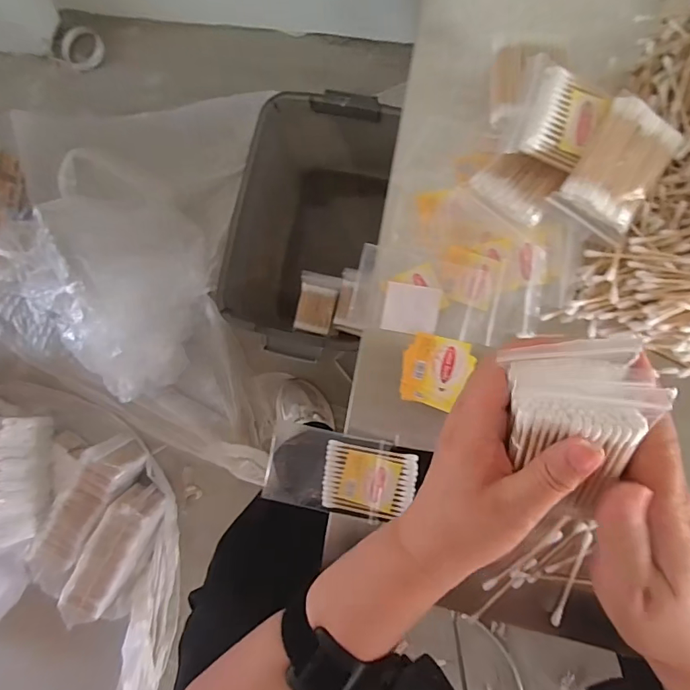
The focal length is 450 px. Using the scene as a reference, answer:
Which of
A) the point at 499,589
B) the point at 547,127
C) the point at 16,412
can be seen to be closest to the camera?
the point at 547,127

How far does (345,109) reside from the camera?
667 mm

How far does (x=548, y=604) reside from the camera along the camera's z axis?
33.9 centimetres

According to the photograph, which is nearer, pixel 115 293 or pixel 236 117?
pixel 115 293

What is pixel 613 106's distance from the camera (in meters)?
0.302

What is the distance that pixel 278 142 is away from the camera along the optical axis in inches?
28.51

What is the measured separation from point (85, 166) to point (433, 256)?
70.8 centimetres

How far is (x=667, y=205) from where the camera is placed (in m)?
0.331

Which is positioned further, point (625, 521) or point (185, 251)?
point (185, 251)

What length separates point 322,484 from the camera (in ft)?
1.195

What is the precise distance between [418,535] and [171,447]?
0.720m

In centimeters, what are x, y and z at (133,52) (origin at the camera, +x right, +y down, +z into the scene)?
(-42.9, -59.2, 90.9)

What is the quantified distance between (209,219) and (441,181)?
0.618 meters

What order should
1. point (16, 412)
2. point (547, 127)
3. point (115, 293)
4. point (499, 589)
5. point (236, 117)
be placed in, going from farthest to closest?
point (236, 117) → point (16, 412) → point (115, 293) → point (499, 589) → point (547, 127)

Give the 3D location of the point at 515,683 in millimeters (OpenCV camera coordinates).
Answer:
(284, 564, 748)

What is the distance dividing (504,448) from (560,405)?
3.8 centimetres

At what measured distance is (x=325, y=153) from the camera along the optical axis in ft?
2.732

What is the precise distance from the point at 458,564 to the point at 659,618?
94 mm

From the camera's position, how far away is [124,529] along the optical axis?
0.738 meters

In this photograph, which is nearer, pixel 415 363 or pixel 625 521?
pixel 625 521

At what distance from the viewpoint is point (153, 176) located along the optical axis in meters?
0.821

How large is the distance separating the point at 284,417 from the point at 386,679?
55.5cm

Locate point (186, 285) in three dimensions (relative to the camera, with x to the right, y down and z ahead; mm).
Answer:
(-290, -110, 824)
